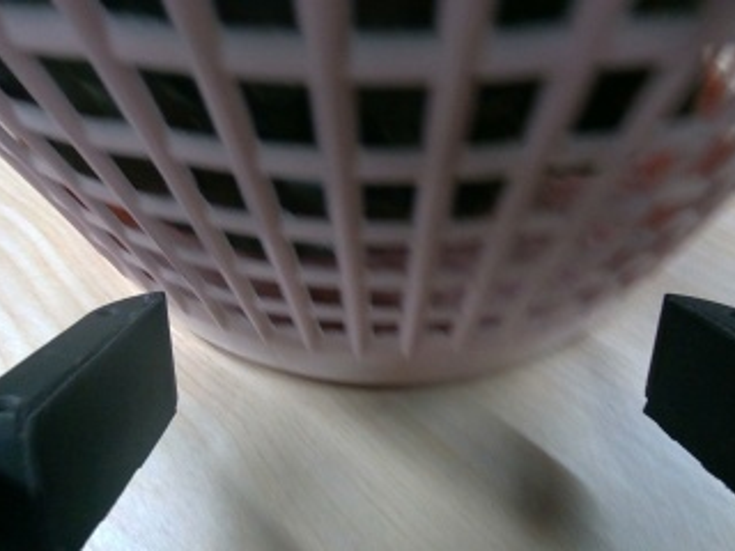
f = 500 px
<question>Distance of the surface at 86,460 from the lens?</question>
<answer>around 6.3 centimetres</answer>
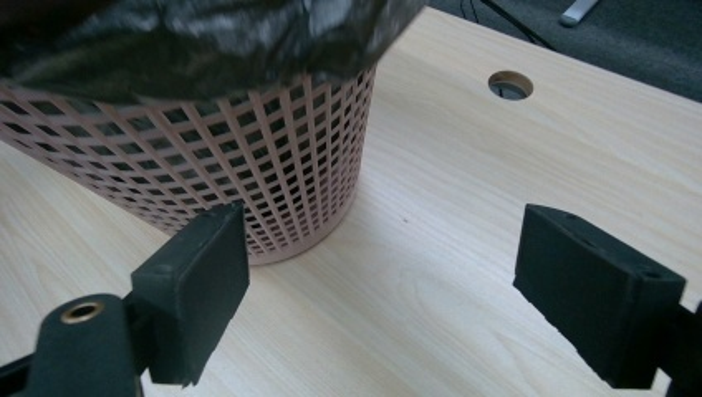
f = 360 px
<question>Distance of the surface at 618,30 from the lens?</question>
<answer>around 148.7 centimetres</answer>
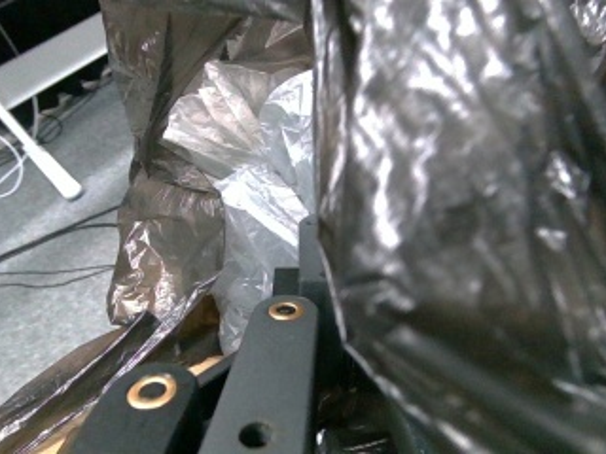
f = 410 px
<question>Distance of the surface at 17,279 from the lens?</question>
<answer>around 145.7 centimetres</answer>
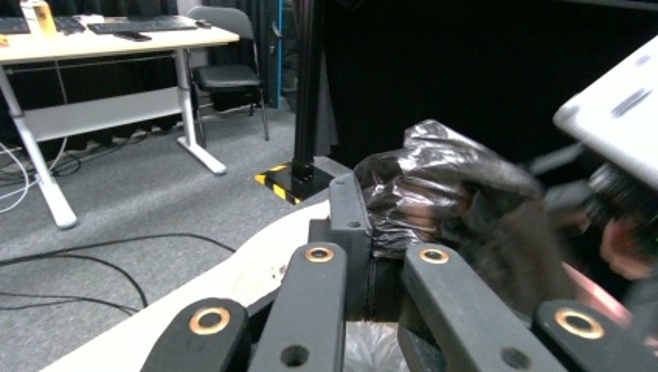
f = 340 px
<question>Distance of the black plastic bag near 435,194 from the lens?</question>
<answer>around 10.1 centimetres</answer>
